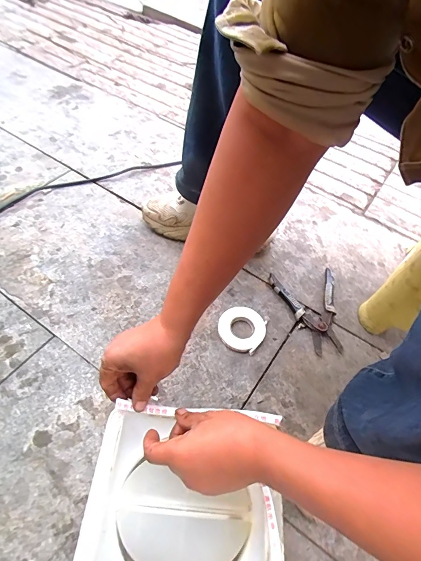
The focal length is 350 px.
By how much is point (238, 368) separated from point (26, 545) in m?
0.343

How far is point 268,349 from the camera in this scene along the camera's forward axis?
0.569 meters

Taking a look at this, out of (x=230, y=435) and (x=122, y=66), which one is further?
(x=122, y=66)

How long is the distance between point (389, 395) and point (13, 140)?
3.307ft

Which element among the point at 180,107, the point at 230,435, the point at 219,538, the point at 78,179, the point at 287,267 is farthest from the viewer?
the point at 180,107

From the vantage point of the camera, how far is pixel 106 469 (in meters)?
0.365

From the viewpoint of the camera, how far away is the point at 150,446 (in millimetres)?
337

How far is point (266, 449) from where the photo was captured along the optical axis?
28.7 centimetres

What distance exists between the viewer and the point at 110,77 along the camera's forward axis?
1.135 meters

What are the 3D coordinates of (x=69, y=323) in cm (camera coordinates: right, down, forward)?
(-23.6, 7.3, 57.7)

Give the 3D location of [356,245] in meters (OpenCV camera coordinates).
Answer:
(0.305, -0.073, 0.722)

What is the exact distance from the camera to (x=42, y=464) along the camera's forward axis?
45.5 cm

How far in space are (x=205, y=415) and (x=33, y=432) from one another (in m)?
0.286

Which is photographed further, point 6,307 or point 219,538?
point 6,307

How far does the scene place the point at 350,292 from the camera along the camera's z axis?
2.121 feet

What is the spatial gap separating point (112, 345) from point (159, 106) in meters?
0.867

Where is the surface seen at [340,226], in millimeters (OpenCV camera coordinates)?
(280, -115, 743)

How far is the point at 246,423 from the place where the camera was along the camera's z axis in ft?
1.025

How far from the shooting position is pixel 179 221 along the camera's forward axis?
2.174ft

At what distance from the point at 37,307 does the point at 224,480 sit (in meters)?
0.441

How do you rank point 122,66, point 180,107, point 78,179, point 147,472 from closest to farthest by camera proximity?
point 147,472, point 78,179, point 180,107, point 122,66

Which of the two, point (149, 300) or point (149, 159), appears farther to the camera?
point (149, 159)

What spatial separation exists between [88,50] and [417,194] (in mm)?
1213
